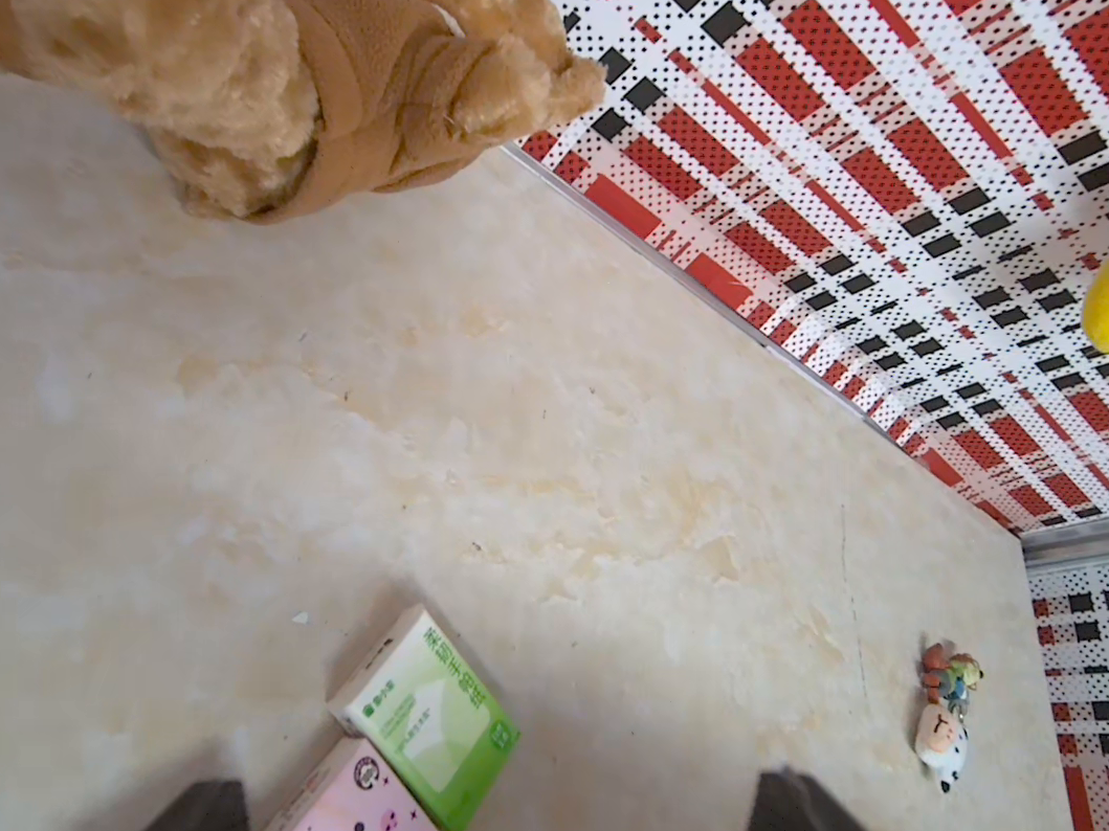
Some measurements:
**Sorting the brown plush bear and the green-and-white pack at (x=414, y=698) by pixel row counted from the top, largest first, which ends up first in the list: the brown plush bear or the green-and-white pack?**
the green-and-white pack

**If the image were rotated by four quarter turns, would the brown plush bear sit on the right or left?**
left

